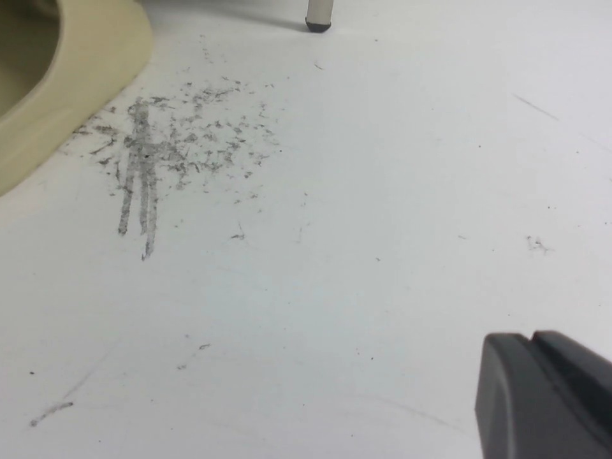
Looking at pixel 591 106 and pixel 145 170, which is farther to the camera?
pixel 591 106

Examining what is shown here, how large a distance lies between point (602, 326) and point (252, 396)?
171mm

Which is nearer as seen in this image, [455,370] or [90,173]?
[455,370]

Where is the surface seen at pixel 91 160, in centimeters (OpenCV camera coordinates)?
(-12.4, -4.0, 33.4)

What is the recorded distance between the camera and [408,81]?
1.432 ft

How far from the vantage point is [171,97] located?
392 millimetres

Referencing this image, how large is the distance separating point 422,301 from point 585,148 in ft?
0.629

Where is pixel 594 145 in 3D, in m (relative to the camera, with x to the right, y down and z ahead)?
(0.194, -0.057, 0.396)

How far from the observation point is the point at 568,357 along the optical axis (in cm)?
9.8

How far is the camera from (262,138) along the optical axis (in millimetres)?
367

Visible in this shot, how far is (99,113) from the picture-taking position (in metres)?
0.370

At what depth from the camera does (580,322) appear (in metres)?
0.280

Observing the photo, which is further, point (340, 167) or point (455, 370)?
point (340, 167)

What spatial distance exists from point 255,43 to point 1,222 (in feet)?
0.816

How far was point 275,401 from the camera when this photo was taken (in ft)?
0.765

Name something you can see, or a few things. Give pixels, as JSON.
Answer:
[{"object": "rack leg", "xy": [318, 16]}]

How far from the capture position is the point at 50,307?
0.843 feet

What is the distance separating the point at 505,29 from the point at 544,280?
0.303m
